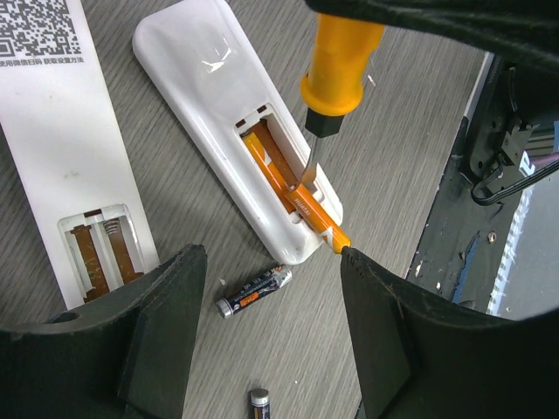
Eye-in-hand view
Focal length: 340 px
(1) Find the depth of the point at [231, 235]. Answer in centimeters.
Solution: 17 centimetres.
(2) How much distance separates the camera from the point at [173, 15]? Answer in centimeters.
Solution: 14 centimetres.
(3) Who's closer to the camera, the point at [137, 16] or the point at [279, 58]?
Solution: The point at [137, 16].
